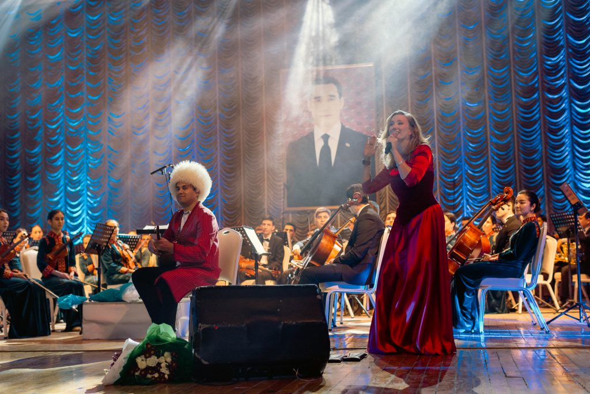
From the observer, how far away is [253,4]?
12.9 m

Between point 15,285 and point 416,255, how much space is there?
4354 mm

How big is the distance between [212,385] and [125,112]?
11.2m

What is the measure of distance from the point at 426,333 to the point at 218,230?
175cm

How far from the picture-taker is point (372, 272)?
5309 millimetres

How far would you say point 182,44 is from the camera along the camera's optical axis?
13008mm

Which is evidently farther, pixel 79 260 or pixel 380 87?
pixel 380 87

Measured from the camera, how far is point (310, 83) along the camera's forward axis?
12.5 meters

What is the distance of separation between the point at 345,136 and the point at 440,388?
32.4 ft

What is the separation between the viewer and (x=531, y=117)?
37.1 ft

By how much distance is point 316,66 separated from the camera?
1245cm

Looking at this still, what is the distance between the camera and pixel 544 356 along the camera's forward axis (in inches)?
136

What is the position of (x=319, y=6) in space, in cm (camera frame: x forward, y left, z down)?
(1264, -51, -395)

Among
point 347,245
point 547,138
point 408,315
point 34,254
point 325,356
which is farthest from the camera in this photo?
point 547,138

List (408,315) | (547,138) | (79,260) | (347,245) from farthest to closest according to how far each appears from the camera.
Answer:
1. (547,138)
2. (79,260)
3. (347,245)
4. (408,315)

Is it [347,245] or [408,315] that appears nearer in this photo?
[408,315]

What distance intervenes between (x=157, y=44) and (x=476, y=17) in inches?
262

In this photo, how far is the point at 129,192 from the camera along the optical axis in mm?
12859

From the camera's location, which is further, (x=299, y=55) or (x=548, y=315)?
(x=299, y=55)

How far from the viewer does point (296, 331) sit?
286cm

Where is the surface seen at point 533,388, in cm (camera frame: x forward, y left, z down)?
(250, -98, 79)

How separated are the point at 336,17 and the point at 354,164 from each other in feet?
10.1

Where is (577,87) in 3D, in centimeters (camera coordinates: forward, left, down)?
(1107, -513, -199)
